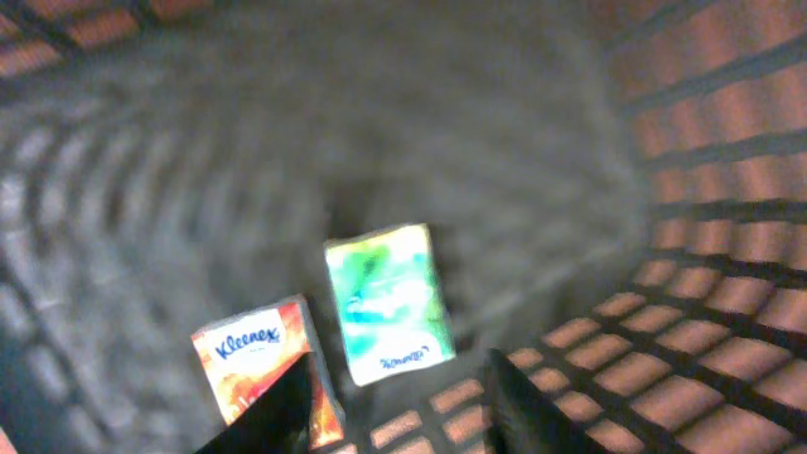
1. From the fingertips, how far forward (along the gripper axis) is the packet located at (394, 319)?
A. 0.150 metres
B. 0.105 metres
B
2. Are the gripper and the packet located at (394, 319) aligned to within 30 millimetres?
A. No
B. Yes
A
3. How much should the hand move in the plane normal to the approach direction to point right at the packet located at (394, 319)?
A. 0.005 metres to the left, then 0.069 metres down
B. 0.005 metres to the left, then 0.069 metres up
A
